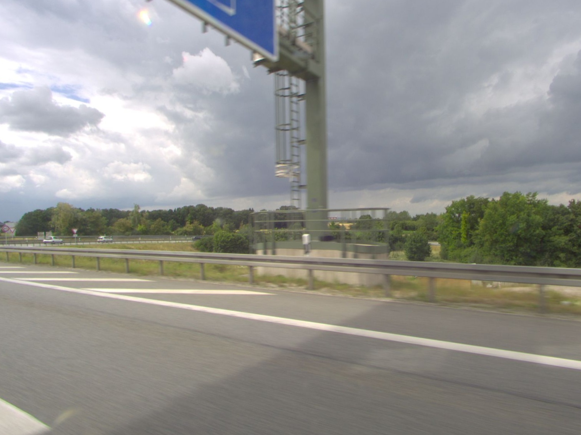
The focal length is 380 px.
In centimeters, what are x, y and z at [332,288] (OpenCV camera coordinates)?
(112, 183, 1004)

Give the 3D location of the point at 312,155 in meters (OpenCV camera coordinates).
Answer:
(0.71, -1.87, 11.95)

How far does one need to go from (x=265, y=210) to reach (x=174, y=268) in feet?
18.8

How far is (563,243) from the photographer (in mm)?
70409

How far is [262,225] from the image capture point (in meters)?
12.3

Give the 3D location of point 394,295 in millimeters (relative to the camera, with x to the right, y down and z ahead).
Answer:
(2533, 1822, 9040)

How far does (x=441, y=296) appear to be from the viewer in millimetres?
9341

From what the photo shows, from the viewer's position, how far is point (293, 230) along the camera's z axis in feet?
44.0

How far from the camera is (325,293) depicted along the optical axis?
8.95 m

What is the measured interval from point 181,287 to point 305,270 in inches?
145

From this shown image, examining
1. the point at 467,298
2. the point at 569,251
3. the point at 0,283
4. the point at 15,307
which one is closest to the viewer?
the point at 15,307

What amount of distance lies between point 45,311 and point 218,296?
3.18 metres

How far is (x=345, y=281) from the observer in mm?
10735

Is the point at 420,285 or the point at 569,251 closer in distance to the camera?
the point at 420,285

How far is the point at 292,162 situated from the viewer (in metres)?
13.1

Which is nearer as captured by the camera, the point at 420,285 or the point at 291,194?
the point at 420,285

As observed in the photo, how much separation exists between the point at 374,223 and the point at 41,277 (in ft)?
34.3

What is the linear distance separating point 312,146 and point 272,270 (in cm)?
404

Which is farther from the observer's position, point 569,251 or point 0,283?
point 569,251

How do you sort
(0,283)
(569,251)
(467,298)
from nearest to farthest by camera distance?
1. (467,298)
2. (0,283)
3. (569,251)

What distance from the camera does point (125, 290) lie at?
30.9ft

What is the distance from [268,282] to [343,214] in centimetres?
299

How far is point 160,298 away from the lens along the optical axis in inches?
329
